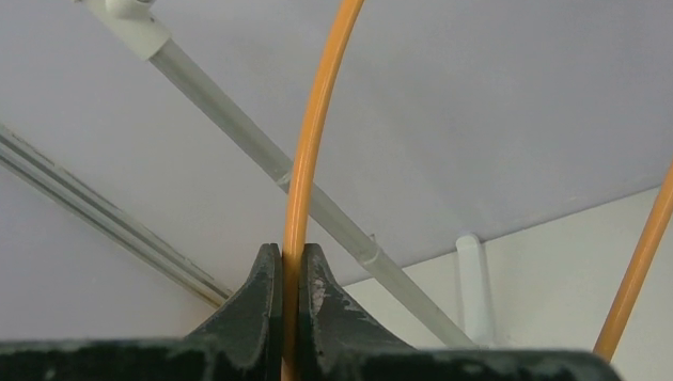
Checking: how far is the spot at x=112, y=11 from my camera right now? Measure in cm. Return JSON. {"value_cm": 24.2}
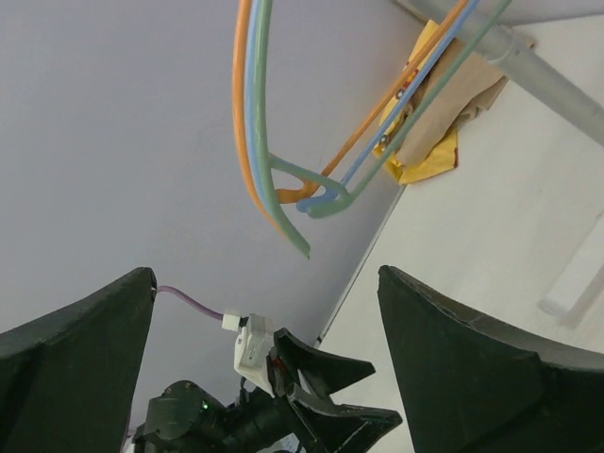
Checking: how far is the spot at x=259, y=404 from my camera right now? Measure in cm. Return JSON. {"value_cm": 41.9}
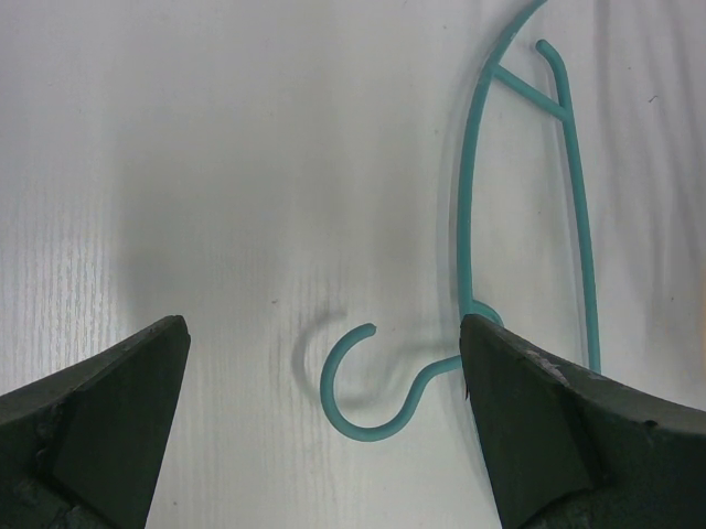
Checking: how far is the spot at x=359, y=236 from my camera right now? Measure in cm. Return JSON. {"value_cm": 24.8}
